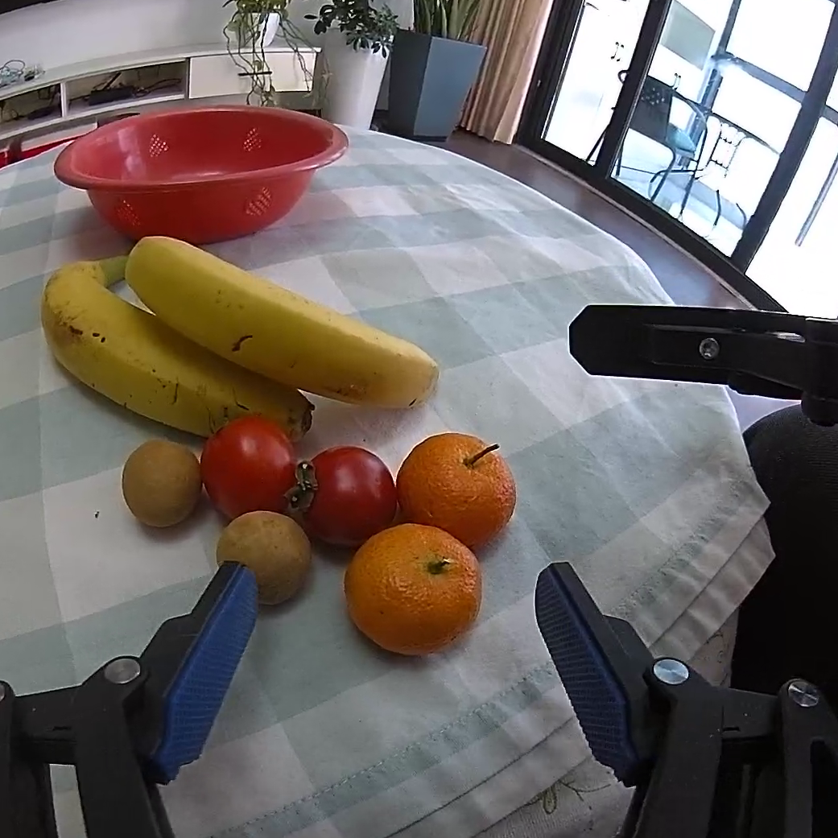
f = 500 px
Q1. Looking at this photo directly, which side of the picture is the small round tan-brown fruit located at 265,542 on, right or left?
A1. Left

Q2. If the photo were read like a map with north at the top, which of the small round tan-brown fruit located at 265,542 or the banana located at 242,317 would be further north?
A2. The banana

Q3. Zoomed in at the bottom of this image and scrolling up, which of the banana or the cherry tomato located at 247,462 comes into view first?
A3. The cherry tomato

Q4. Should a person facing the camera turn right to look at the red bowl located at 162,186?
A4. Yes

